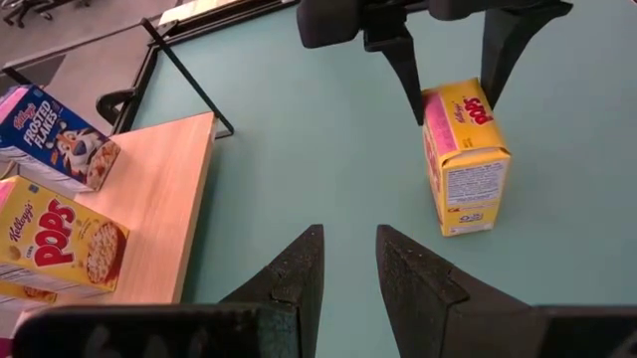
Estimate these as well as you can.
Relative to the camera, is point (x=28, y=146) farther off than point (x=233, y=122)? Yes or no?
No.

Tell me the distance between the camera and point (x=66, y=94). Measure in millimetres.
2533

Looking at this photo, would you say point (x=237, y=25) is nearer to the camera than point (x=76, y=106)? Yes or no?
Yes.

Please give distance of point (x=28, y=146) from point (x=38, y=56). Measure in millimetres.
3853

From where this photo was taken, how far away is point (x=38, y=56)? Measure in millimetres.
3099

Quick one: depth of point (x=390, y=45)? Measure in millimetres.
197

What is the true 3D distance from point (x=66, y=94) to point (x=233, y=122)? Measure in millimetres.
2863

How far are point (x=237, y=25) and point (x=390, y=45) from each other? Measure in millimetres.
506

